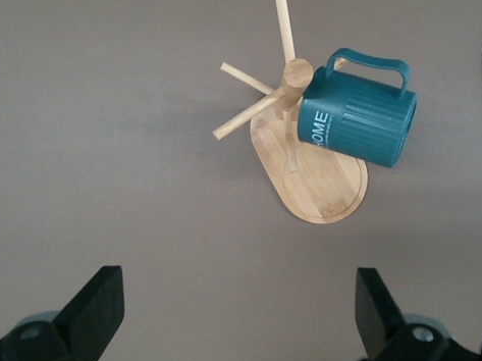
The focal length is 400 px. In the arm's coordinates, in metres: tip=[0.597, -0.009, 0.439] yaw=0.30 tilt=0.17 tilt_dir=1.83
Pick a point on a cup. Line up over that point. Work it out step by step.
Cup: at (363, 119)
Where the gripper would land: (256, 205)
Gap right in the image ≈ 0.100 m
Gap up in the image ≈ 0.095 m
Image right, in the arm's axes = (cos(yaw), sin(yaw)) = (cos(0.30), sin(0.30)) = (0.955, 0.296)
Image up, in the arm's axes = (-sin(yaw), cos(yaw)) = (-0.296, 0.955)
Move = gap right × image right + gap up × image up = 0.100 × (0.955, 0.296) + 0.095 × (-0.296, 0.955) = (0.067, 0.120) m
Target = tip + move = (0.597, -0.009) + (0.067, 0.120) = (0.664, 0.111) m
Distance to move = √(0.067² + 0.120²) = 0.137 m
Lined up already (within 0.02 m)? 0.137 ≥ 0.02, so no
